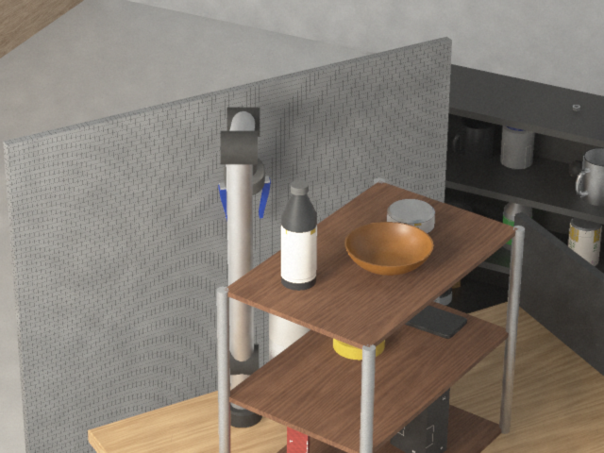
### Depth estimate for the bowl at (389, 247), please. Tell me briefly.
Roughly 3.60 m from the viewpoint.

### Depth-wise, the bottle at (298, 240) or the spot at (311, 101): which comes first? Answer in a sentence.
Pretty sure it's the bottle at (298, 240).

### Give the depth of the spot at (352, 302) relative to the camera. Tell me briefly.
Roughly 3.46 m from the viewpoint.

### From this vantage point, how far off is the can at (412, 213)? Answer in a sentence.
It's 3.65 m away.

